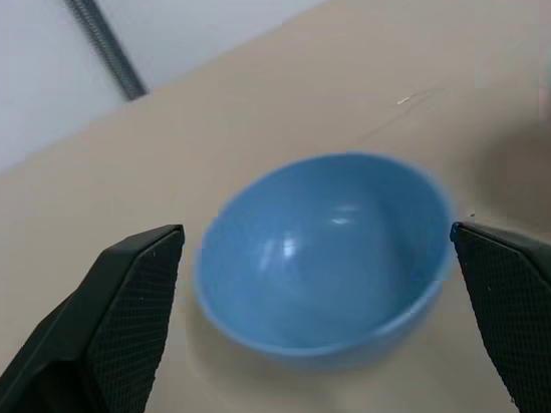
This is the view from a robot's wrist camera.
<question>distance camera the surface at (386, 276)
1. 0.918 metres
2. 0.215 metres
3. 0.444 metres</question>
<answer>2</answer>
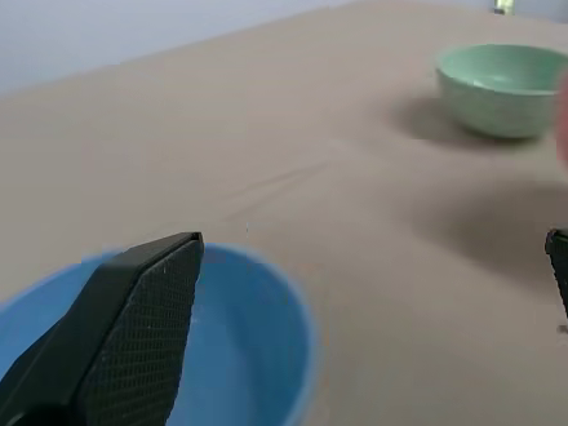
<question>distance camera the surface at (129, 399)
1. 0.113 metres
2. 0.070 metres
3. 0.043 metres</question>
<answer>2</answer>
